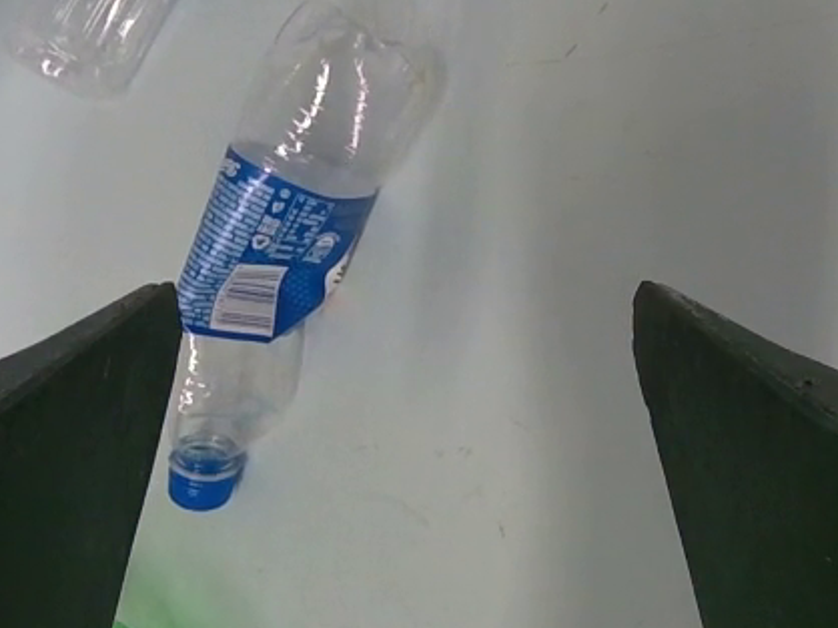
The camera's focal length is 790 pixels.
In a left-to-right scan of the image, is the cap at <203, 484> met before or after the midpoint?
Before.
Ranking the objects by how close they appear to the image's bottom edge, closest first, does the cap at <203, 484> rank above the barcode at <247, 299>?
Yes.
